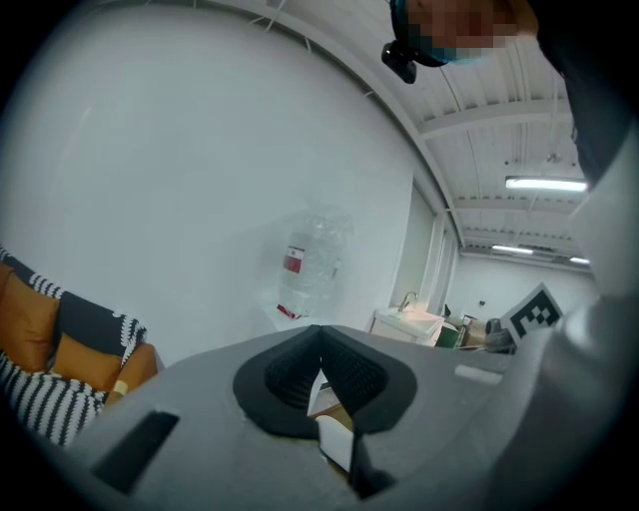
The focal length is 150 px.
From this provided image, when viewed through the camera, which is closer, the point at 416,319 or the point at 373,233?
the point at 373,233

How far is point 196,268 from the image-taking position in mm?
551

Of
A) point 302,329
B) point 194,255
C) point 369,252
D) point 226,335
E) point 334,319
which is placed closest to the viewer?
point 302,329

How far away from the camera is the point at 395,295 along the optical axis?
188.7 cm

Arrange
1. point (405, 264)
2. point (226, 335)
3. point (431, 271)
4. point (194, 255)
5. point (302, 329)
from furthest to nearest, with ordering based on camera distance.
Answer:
1. point (431, 271)
2. point (405, 264)
3. point (226, 335)
4. point (194, 255)
5. point (302, 329)

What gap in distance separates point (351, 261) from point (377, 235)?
0.37m

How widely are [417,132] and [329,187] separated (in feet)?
4.73

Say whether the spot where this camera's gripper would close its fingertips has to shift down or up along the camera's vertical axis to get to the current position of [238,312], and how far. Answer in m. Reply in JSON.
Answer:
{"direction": "down", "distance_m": 0.245}

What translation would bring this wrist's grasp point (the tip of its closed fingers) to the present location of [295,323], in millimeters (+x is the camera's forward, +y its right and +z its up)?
(484, -114, -245)

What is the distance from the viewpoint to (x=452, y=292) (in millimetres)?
3604

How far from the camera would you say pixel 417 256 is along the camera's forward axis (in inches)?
88.37

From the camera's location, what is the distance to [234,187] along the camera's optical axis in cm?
60.2

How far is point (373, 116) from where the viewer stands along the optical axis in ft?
3.54

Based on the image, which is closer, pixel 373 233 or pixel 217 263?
pixel 217 263

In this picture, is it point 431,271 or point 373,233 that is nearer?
point 373,233

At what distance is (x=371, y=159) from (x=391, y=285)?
121.9 cm

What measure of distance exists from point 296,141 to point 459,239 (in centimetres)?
544.6

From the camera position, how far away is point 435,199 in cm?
223.1

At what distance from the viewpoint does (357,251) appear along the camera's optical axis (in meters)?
1.08

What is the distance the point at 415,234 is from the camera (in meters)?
2.10

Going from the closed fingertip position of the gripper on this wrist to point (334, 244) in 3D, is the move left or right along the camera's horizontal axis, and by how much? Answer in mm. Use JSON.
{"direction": "right", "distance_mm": 54}

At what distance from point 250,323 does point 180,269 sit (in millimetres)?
426

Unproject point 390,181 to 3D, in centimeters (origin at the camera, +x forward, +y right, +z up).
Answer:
(126.8, 66.4, 67.8)

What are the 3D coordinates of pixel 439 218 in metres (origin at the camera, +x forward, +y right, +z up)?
(2.639, 2.500, 0.732)

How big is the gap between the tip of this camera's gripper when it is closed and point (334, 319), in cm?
102.3

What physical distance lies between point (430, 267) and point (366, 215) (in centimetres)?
246.6

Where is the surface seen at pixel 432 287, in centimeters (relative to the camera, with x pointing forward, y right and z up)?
(260.7, 227.7, -71.1)
